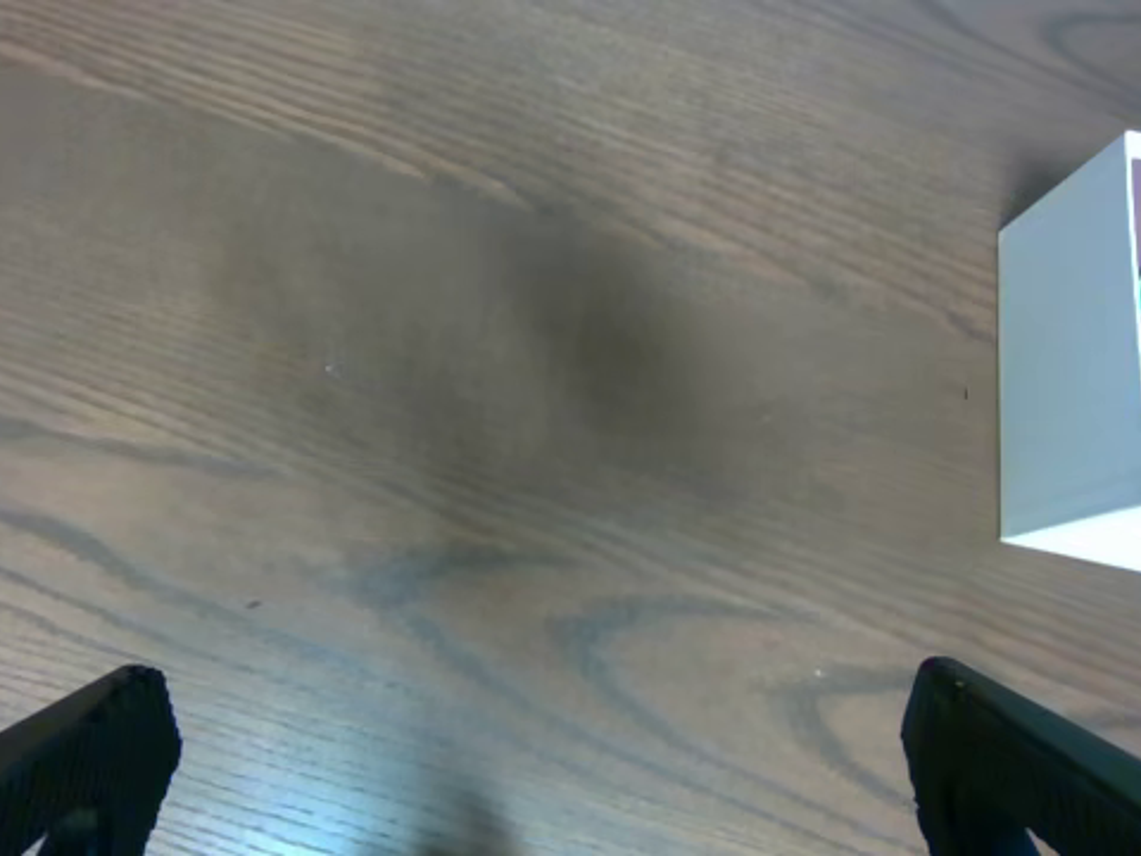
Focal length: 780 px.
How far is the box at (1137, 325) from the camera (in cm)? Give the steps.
Real span: about 21.3 cm
Edges: (1137, 134), (1137, 569)
Apparent span = 569 - 134 = 435 px
Distance from the camera = focal length * real span / apparent span = 780 * 21.3 / 435 = 38.2 cm
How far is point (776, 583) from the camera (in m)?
0.377
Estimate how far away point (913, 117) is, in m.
0.473
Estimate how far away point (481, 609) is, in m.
0.358
